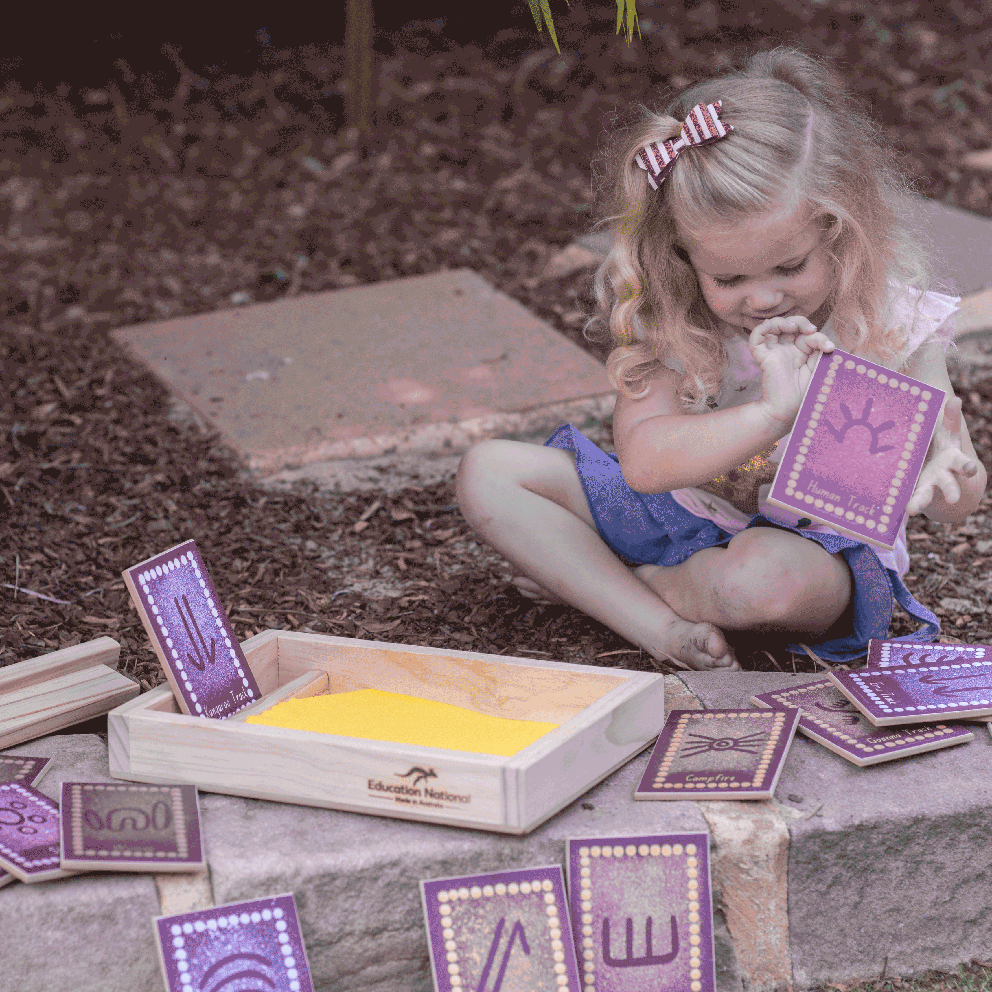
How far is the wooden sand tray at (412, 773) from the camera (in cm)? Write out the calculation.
Endpoints: (125, 703), (625, 762)
Actual size ~ 32.0 cm
Size in pixels = sqrt((625 - 125)**2 + (762 - 703)**2) = 503 px
Focal length ~ 3480 px
Distance = focal length * actual size / size in pixels = 3480 * 32.0 / 503 = 221.4 cm
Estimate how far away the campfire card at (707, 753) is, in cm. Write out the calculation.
Endpoints: (635, 796), (798, 710)
Actual size ~ 11.8 cm
Size in pixels = sqrt((798 - 635)**2 + (796 - 710)**2) = 184 px
Distance = focal length * actual size / size in pixels = 3480 * 11.8 / 184 = 223.2 cm
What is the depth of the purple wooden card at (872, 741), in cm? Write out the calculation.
Endpoints: (751, 701), (972, 739)
Actual size ~ 14.6 cm
Size in pixels = sqrt((972 - 751)**2 + (739 - 701)**2) = 224 px
Distance = focal length * actual size / size in pixels = 3480 * 14.6 / 224 = 226.8 cm
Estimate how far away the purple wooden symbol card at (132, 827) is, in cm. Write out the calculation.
Endpoints: (60, 826), (200, 826)
Actual size ~ 8.7 cm
Size in pixels = 200 - 60 = 140 px
Distance = focal length * actual size / size in pixels = 3480 * 8.7 / 140 = 216.3 cm
